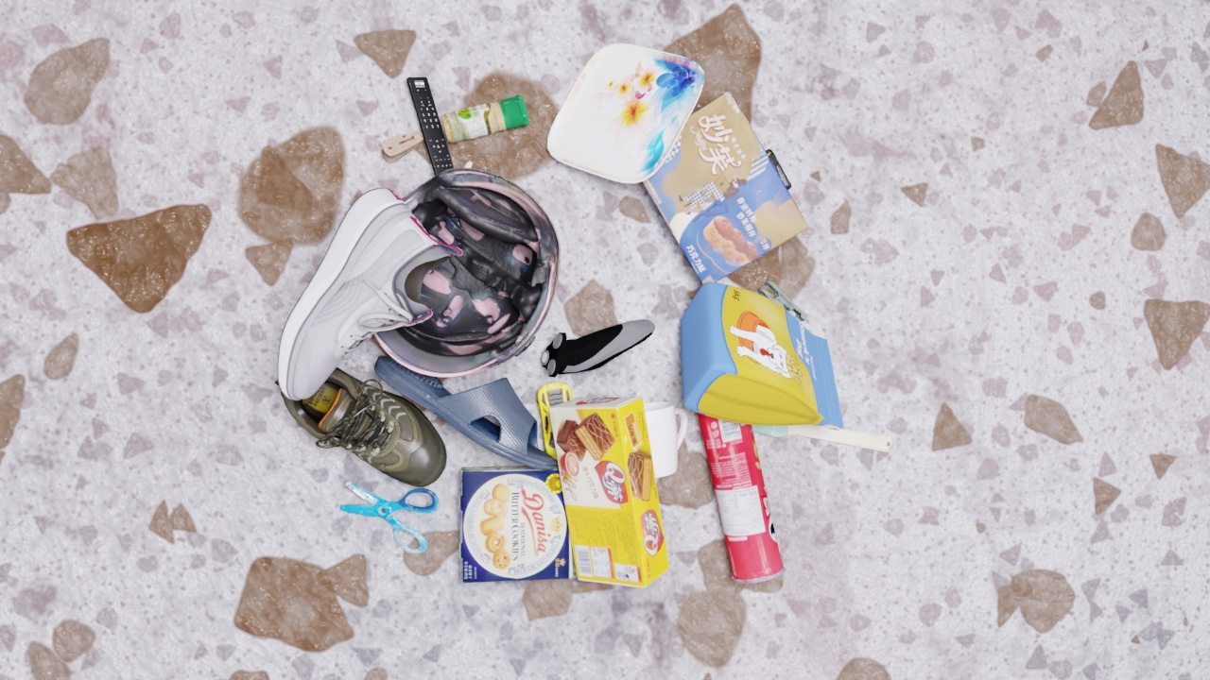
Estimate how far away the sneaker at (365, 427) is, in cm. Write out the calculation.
Edge pixels: (283, 398), (444, 468)
Physical size parallel to the image plane: about 21.5 cm
Size in the image = sqrt((444 - 283)^2 + (468 - 398)^2) = 176 px
Focal length: about 870 px
Depth = focal length * physical size / size in the image = 870 * 21.5 / 176 = 106.3 cm
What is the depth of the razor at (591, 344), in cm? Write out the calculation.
Edge pixels: (542, 354), (650, 335)
Physical size parallel to the image plane: about 14.6 cm
Size in the image = sqrt((650 - 542)^2 + (354 - 335)^2) = 110 px
Depth = focal length * physical size / size in the image = 870 * 14.6 / 110 = 115.5 cm
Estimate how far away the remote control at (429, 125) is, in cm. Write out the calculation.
Edge pixels: (415, 77), (444, 170)
Physical size parallel to the image plane: about 12.9 cm
Size in the image = sqrt((444 - 415)^2 + (170 - 77)^2) = 97 px
Depth = focal length * physical size / size in the image = 870 * 12.9 / 97 = 115.7 cm
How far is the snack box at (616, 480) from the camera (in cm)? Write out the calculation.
Edge pixels: (595, 398), (623, 586)
Physical size parallel to the image plane: about 23.9 cm
Size in the image = sqrt((623 - 595)^2 + (586 - 398)^2) = 190 px
Depth = focal length * physical size / size in the image = 870 * 23.9 / 190 = 109.4 cm
